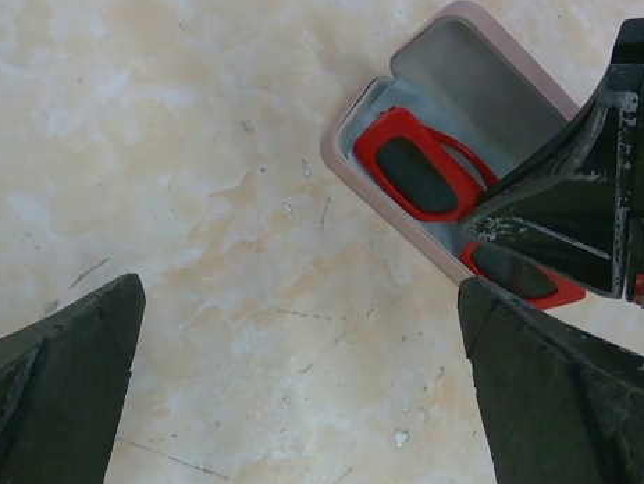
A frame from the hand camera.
- How much distance separates the camera from the spot at (221, 9)?
- 289 mm
- What is the distance between the camera and the spot at (543, 416)?
- 101 mm
- I'd like the distance from the camera to the spot at (570, 362).
- 91 mm
- Find the distance between the spot at (398, 135) and the camera.
- 269 mm
- What's the straight distance from the spot at (570, 362) over to the spot at (210, 273)?
- 185 mm
